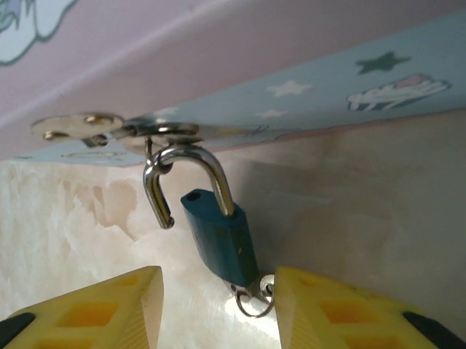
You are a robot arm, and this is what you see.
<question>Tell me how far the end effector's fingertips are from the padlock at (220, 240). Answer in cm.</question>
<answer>Close to 1.4 centimetres.</answer>
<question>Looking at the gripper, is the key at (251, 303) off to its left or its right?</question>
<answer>Should be right.</answer>
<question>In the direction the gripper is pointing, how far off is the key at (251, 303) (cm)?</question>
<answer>I'd say 0.6 centimetres.</answer>
